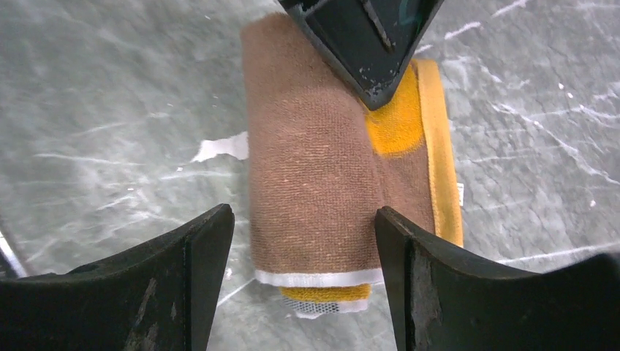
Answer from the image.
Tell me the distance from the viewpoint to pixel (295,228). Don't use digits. One hundred forty-one millimetres.
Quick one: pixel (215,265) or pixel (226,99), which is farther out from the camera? Pixel (226,99).
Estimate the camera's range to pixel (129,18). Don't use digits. One hundred seventy-nine millimetres.
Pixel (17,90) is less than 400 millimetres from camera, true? Yes.
